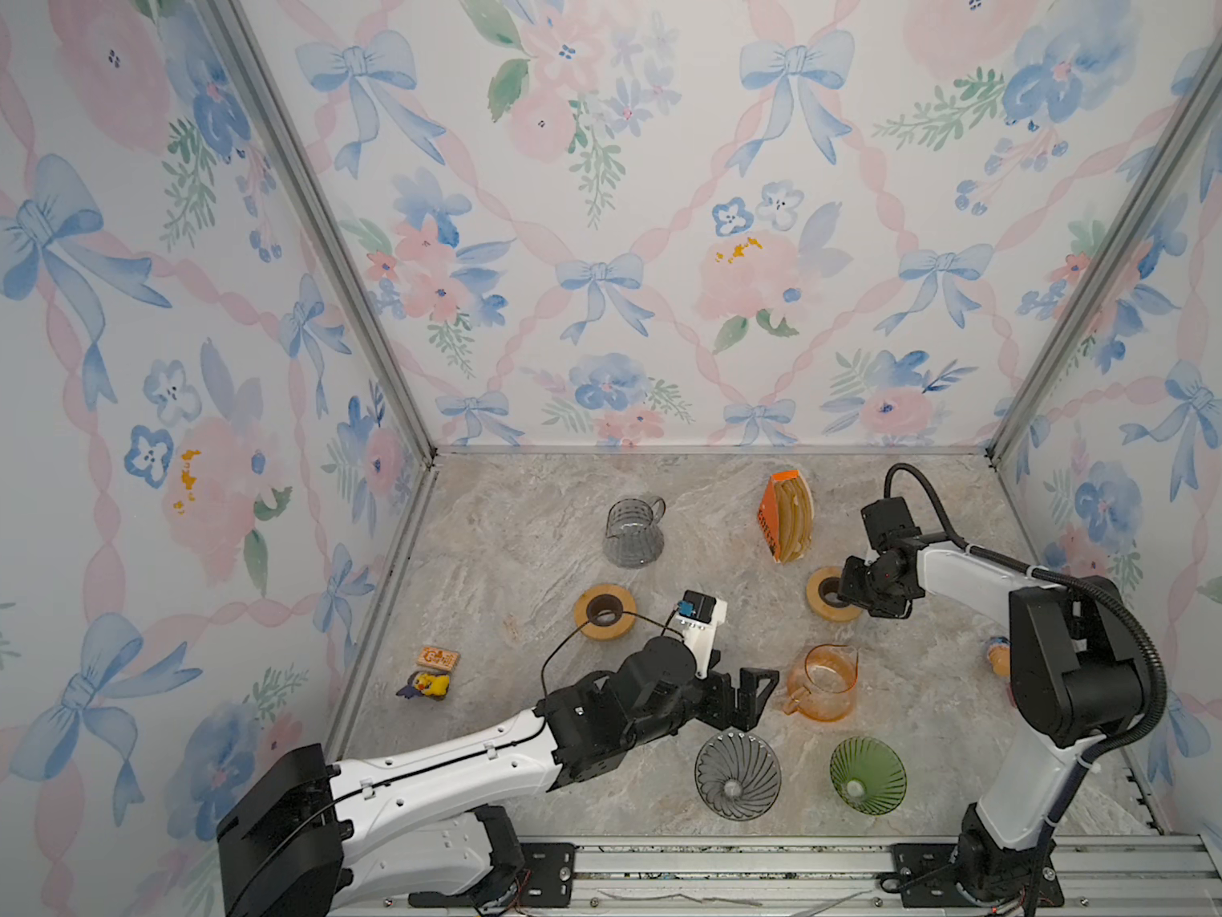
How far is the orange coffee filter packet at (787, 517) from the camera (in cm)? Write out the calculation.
Opposite edges: (787, 469), (787, 565)
True span ~ 17.0 cm
Span in pixels = 565 - 469 = 96 px
Focal length ~ 600 px
Distance = focal length * true span / span in pixels = 600 * 17.0 / 96 = 106.2 cm
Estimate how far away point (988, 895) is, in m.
0.701
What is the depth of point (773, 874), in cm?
77.2
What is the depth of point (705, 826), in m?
0.797
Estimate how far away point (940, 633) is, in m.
0.984
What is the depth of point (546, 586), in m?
1.036
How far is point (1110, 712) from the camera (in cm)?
51.1
